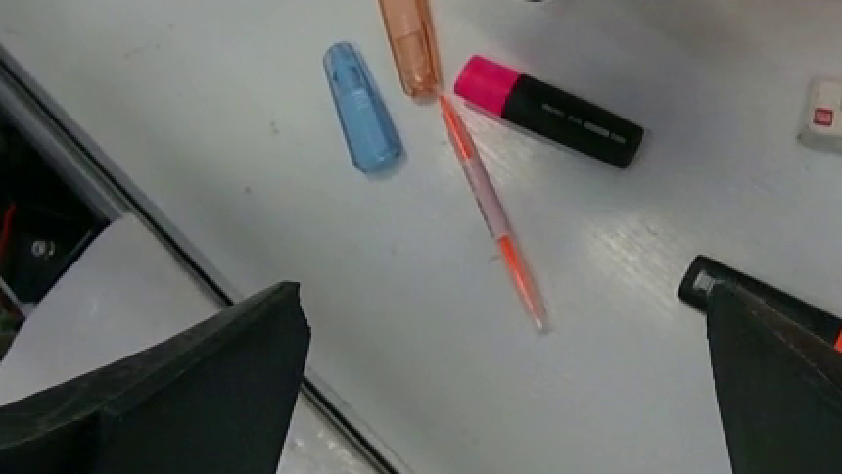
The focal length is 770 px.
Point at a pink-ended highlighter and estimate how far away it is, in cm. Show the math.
Pixel: (498, 91)
Endpoints: (461, 74), (637, 150)
Size in the image = sqrt((637 - 461)^2 + (150 - 74)^2) = 192 px
True size: about 10.5 cm
Depth = focal length * true size / size in the image = 770 * 10.5 / 192 = 42.1 cm
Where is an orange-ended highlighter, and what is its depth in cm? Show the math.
Pixel: (463, 142)
Endpoints: (442, 96), (545, 331)
Size in the image = sqrt((545 - 442)^2 + (331 - 96)^2) = 257 px
True size: about 14.4 cm
Depth = focal length * true size / size in the image = 770 * 14.4 / 257 = 43.1 cm
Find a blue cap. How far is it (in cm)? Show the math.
Pixel: (367, 122)
Endpoints: (337, 115), (381, 100)
Size in the image = sqrt((381 - 337)^2 + (115 - 100)^2) = 46 px
True size: about 2.7 cm
Depth = focal length * true size / size in the image = 770 * 2.7 / 46 = 45.2 cm
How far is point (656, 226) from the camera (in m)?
0.385
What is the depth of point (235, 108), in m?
0.471
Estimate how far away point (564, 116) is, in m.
0.398
